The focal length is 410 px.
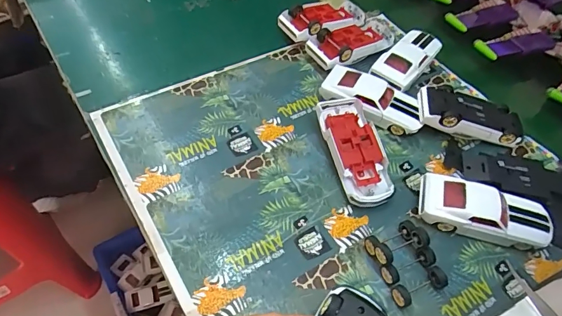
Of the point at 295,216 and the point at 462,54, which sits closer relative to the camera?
the point at 295,216

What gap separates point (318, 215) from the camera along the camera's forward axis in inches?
16.66

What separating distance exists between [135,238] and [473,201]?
951mm

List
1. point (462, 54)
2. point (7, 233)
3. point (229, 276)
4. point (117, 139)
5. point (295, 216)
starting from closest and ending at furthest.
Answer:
point (229, 276) → point (295, 216) → point (117, 139) → point (462, 54) → point (7, 233)

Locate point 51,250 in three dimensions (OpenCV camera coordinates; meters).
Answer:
(-0.546, 0.222, 0.979)

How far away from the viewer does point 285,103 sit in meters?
0.514

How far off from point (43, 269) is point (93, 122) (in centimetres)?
64.7

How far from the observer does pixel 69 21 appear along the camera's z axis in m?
0.594

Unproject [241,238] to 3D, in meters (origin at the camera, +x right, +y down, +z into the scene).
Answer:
(-0.038, 0.079, 0.402)

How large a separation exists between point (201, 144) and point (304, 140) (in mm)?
118

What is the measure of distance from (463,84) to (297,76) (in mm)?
231

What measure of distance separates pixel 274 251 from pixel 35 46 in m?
0.775

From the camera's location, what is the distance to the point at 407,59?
0.539 metres

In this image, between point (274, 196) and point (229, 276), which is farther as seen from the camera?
point (274, 196)

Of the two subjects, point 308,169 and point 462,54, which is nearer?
point 308,169

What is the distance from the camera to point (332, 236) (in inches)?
16.16

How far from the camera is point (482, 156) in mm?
476

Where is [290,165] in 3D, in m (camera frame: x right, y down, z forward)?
(0.010, 0.009, 0.459)

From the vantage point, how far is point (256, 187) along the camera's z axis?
0.439 m

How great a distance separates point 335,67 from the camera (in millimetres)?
523

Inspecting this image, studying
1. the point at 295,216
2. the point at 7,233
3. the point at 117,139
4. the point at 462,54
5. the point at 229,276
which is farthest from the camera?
the point at 7,233

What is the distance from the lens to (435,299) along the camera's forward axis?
0.381m

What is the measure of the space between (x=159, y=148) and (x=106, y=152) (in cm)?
5.6
